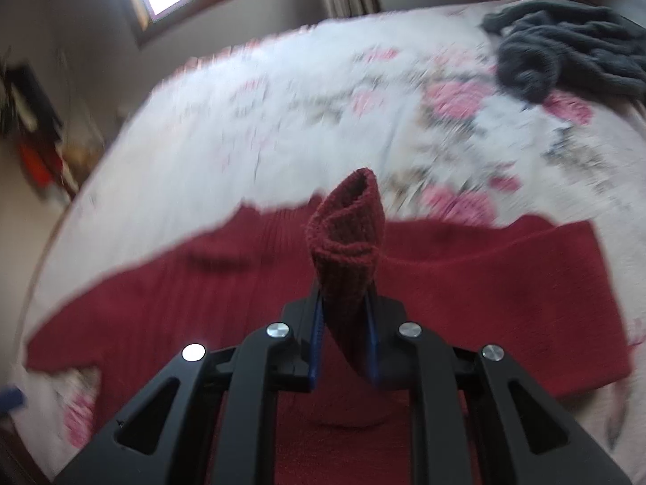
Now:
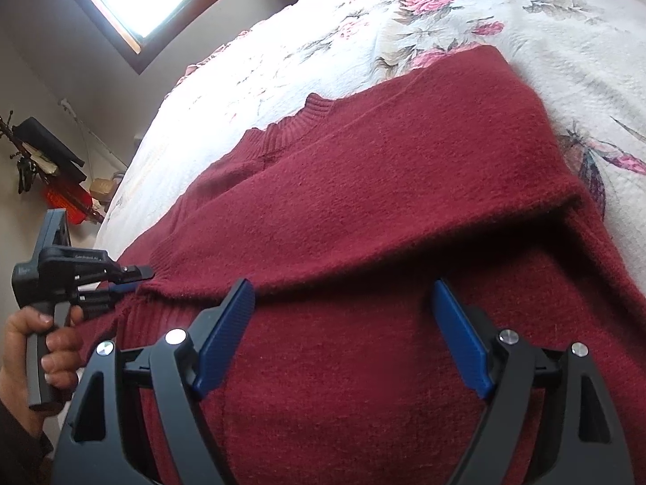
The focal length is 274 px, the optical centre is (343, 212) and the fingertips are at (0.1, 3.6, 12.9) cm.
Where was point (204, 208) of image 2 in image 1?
[195, 286]
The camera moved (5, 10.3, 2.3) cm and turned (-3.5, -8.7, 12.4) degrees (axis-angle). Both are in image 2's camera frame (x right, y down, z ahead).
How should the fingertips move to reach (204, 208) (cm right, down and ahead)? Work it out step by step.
In image 1: (195, 286)
Lens distortion: too large to triangulate
Depth by eye ≈ 27.2 cm
Right of the camera ≈ -15.3 cm
Down from the camera ≈ -0.5 cm
From the fingertips = (right, down, depth) - fingertips = (-15.3, -0.5, 27.2) - (0.1, 3.6, 12.9) = (-15.4, -4.1, 14.3) cm
Between the fingers? no
